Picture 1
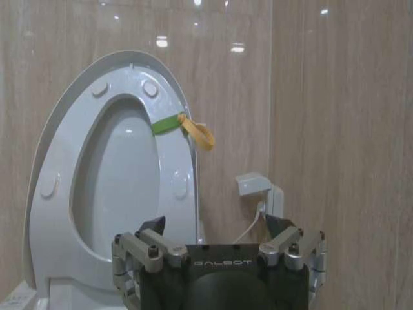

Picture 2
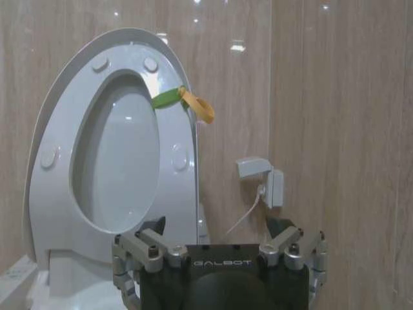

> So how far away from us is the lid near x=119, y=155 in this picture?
21.6 in.
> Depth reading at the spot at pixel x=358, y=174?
17.7 in.
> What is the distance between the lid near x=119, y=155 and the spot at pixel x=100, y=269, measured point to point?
8.2 in.
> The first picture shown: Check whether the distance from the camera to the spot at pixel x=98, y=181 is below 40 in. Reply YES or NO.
YES.
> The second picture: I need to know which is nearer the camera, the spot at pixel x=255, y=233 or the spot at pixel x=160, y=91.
The spot at pixel x=160, y=91.
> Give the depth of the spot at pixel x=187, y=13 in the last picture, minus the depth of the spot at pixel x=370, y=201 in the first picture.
17.4 in.
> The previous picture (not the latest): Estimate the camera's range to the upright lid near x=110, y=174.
21.5 in.
